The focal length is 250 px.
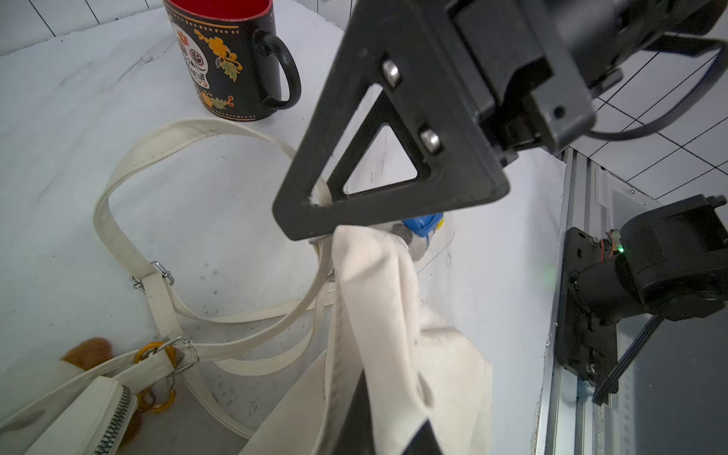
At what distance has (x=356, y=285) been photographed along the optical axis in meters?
0.076

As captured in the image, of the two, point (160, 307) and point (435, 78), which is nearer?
point (435, 78)

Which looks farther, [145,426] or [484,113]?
[145,426]

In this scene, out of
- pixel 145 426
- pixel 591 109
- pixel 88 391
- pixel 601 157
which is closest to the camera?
pixel 591 109

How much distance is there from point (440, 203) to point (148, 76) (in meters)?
0.414

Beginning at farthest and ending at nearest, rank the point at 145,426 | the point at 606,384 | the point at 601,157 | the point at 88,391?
the point at 601,157 → the point at 606,384 → the point at 145,426 → the point at 88,391

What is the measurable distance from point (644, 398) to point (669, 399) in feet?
0.122

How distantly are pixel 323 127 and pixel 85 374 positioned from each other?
236 millimetres

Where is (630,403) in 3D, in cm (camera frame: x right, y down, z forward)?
(27.7, 17.9, 27.9)

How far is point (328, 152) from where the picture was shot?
0.086 metres

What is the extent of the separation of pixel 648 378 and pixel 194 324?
19.10 inches

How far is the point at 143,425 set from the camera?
176 millimetres

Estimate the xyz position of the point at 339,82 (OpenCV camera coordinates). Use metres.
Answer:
(-0.011, -0.040, 0.075)

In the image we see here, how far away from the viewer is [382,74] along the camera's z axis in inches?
2.77

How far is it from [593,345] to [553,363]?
0.055 meters

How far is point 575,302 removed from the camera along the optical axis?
0.311m

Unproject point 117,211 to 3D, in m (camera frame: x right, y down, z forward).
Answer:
(-0.236, -0.015, 0.232)

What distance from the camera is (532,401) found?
10.03 inches

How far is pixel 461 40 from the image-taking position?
66mm

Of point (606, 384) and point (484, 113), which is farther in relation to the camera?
point (606, 384)

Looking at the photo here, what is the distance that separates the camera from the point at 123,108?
282 millimetres

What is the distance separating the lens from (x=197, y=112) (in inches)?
12.04

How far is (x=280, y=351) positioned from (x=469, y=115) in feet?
0.729
